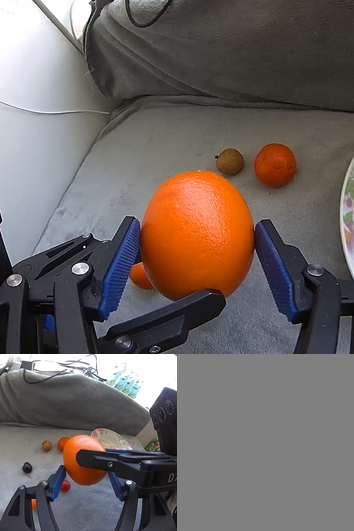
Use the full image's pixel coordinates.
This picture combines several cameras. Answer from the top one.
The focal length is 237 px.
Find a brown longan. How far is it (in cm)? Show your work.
Position in the image: (229, 161)
Edges: (221, 151), (237, 173)
Span in pixels = sqrt((237 - 221)^2 + (173 - 151)^2) = 27 px
Physical span: about 2.7 cm
Distance = focal length * physical span / span in pixels = 237 * 2.7 / 27 = 23.7 cm
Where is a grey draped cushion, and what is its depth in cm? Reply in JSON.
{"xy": [309, 35], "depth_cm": 16.2}
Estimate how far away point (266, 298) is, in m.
0.162
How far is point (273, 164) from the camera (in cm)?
19.9
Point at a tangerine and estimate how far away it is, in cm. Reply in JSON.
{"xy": [274, 163], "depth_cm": 19.8}
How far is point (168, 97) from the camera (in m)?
0.397
